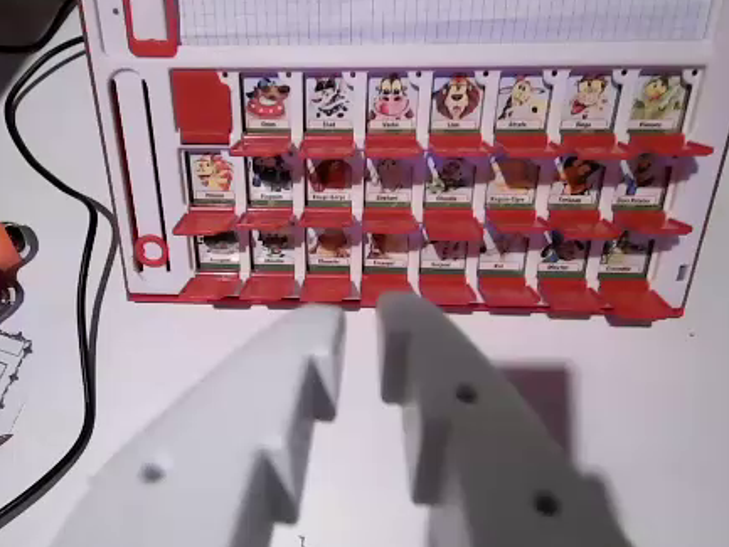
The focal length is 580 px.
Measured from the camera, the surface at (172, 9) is 10in away.
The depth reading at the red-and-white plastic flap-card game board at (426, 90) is 11in.
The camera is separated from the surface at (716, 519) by 12in.
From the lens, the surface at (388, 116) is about 11in away.
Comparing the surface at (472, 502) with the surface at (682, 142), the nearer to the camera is the surface at (472, 502).
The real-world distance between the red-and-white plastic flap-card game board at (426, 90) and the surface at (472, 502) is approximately 10in.
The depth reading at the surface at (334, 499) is 12in.
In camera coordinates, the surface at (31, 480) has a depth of 12in.
